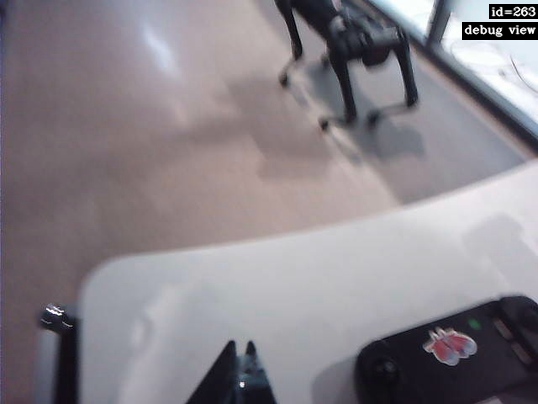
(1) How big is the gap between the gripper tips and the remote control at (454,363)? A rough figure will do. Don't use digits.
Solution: thirty-five centimetres
